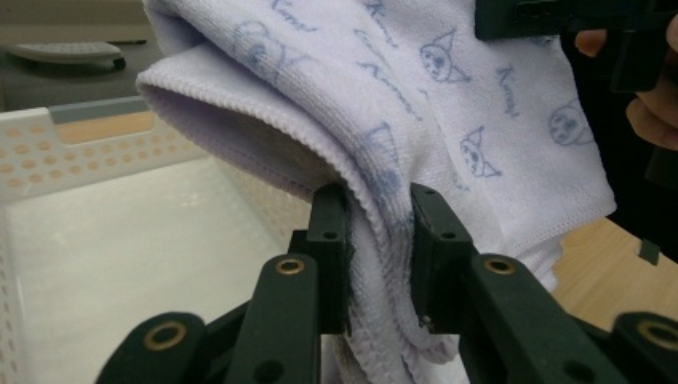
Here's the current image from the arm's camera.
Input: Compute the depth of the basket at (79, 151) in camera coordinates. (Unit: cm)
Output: 32.4cm
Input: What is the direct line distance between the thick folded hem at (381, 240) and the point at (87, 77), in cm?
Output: 191.3cm
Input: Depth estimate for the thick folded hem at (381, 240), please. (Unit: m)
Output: 0.091m
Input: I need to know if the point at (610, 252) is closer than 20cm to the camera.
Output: no
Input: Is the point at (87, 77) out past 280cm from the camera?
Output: no
